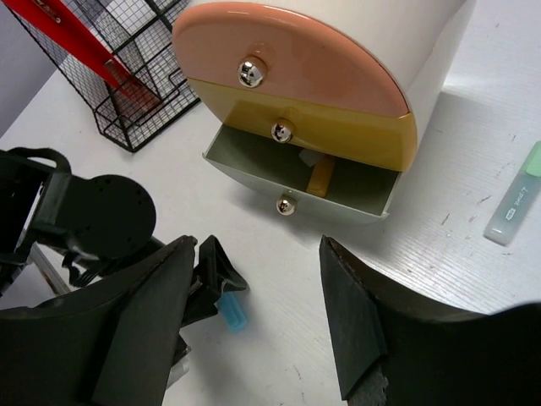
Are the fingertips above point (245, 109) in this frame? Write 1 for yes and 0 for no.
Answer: 0
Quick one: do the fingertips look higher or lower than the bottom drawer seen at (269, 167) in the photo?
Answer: lower
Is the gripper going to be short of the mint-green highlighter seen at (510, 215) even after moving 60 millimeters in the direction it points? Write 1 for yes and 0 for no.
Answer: 1
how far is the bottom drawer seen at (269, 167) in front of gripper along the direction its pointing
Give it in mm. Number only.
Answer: 218
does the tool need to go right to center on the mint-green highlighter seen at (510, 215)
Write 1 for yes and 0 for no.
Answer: 1
